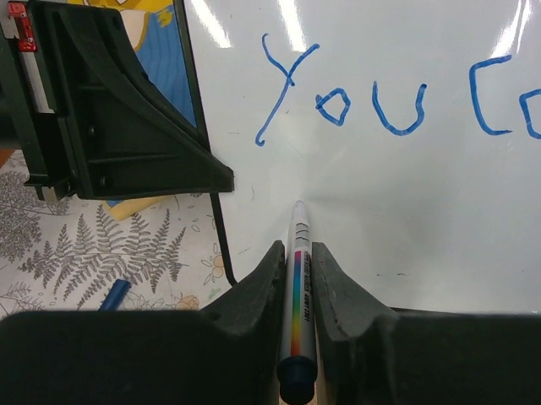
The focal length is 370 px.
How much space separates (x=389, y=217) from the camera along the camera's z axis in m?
0.206

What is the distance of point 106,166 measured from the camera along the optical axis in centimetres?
22.0

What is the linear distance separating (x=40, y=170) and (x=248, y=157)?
0.110 meters

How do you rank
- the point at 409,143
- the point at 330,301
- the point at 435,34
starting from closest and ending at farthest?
the point at 330,301
the point at 435,34
the point at 409,143

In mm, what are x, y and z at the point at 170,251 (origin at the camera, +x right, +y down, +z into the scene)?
(-86, 43, 323)

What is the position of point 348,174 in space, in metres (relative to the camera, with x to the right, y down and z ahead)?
(0.044, -0.016, 0.202)

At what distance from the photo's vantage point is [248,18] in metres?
0.185

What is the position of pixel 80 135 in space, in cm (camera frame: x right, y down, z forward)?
(-10.1, -3.6, 20.3)

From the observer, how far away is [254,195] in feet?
0.749

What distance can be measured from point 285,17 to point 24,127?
0.143 meters

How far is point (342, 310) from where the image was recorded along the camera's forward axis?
0.078 m

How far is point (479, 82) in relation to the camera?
163 mm

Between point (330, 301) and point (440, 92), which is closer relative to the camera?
point (330, 301)

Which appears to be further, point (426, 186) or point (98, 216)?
point (98, 216)

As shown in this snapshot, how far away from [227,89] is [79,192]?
0.105 meters

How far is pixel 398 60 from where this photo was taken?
0.171 meters

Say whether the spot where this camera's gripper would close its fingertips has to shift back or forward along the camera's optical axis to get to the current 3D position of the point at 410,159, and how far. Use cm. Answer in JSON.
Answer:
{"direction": "forward", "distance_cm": 3.9}

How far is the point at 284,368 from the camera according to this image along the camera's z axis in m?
0.085

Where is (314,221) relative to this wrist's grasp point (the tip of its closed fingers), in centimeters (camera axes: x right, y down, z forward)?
(1.5, -0.8, 7.4)

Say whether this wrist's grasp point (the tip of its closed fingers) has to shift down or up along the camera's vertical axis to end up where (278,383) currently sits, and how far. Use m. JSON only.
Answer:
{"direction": "down", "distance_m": 0.024}

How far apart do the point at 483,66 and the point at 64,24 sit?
0.200 metres

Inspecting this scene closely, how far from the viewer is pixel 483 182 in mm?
181

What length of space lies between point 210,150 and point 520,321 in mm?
206

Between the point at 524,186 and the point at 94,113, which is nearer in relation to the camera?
the point at 524,186

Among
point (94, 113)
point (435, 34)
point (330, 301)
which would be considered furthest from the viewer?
point (94, 113)

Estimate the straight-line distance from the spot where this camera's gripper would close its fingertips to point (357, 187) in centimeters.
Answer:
7.2

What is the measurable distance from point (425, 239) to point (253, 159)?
11.1cm
